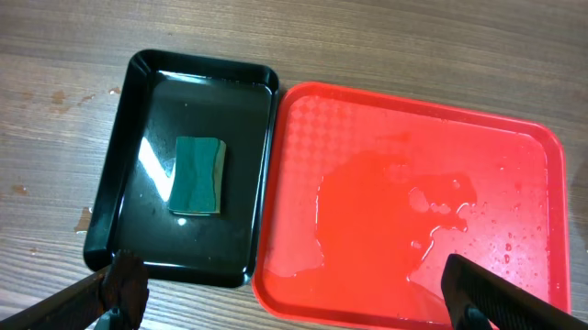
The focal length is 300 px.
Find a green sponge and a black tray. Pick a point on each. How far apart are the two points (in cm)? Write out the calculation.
Green sponge: pixel (198, 174), depth: about 35.3 cm
Black tray: pixel (207, 101), depth: about 39.9 cm
Gap across the image: about 9.7 cm
Depth gap = 39.9 - 35.3 = 4.6 cm
Distance = sqrt(gap across the image^2 + depth gap^2) = sqrt(9.7^2 + 4.6^2) = 10.7 cm
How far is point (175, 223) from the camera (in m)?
0.367
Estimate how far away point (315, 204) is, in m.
0.388
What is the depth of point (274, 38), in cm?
42.9
